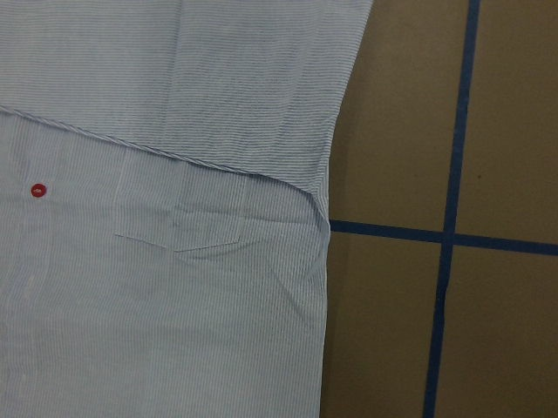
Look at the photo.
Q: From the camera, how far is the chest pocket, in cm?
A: 35.5 centimetres
